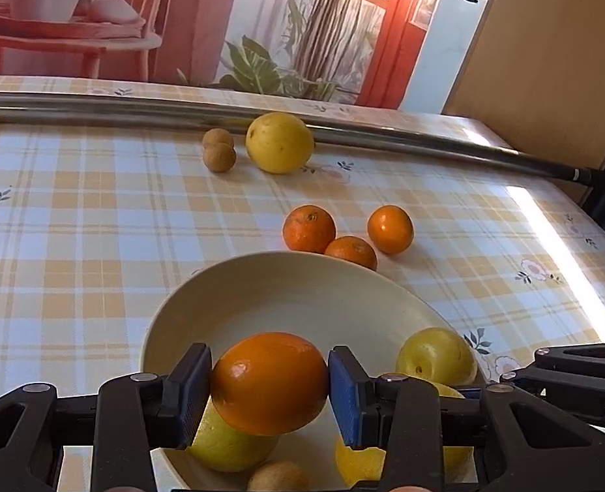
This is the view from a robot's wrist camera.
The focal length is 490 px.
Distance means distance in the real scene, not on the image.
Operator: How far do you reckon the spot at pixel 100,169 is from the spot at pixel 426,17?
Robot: Around 0.755 m.
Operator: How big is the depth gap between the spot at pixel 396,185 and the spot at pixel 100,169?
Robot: Around 0.128 m.
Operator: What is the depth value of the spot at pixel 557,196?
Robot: Around 0.627 m.
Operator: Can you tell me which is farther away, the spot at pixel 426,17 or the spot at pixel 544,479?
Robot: The spot at pixel 426,17.
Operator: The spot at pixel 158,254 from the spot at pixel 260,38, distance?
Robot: Around 0.643 m.
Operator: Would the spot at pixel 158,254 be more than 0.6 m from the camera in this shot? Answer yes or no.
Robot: No.
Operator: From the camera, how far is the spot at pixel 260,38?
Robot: Around 0.832 m.
